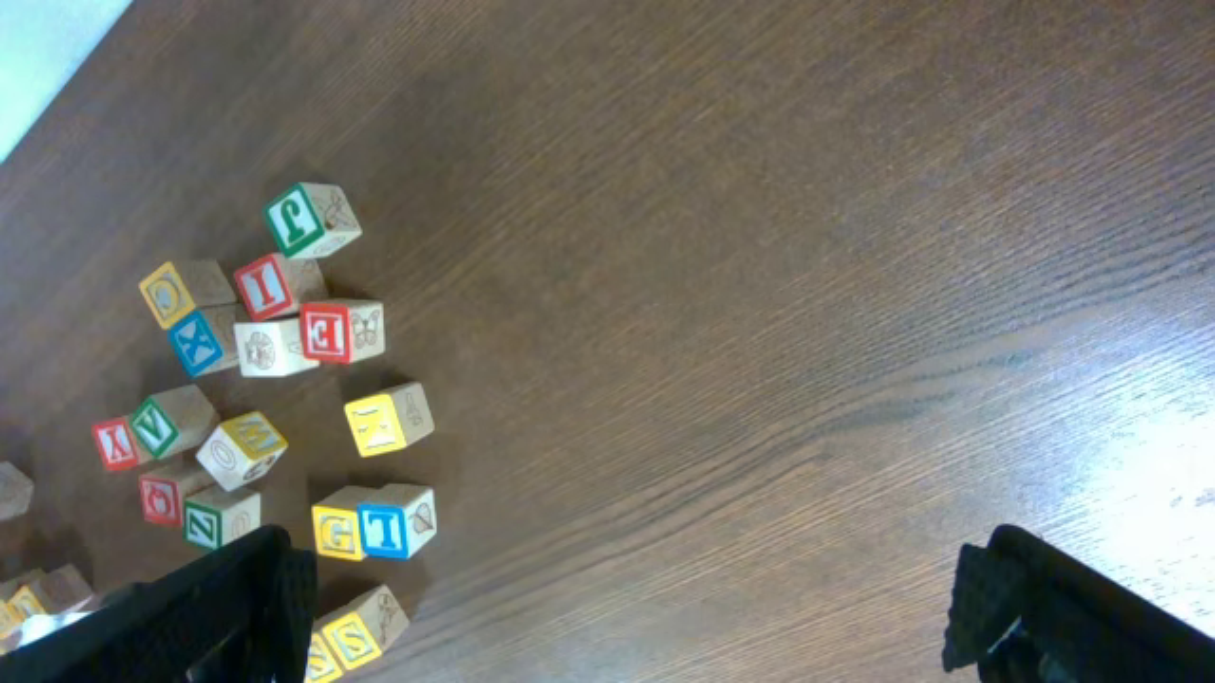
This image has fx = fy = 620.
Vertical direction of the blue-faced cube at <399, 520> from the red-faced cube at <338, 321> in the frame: down
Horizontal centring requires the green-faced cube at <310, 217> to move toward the right.
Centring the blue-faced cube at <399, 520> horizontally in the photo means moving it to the right.
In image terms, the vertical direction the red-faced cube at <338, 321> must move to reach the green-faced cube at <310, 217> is up.
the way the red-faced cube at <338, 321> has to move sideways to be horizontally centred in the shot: right.
